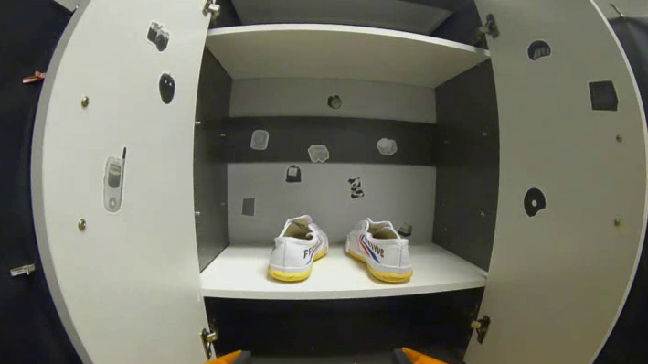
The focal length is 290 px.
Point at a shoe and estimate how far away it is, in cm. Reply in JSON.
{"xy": [300, 243], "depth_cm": 43.8}
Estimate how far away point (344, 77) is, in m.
0.611
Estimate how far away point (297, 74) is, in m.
0.597
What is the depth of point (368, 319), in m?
0.615
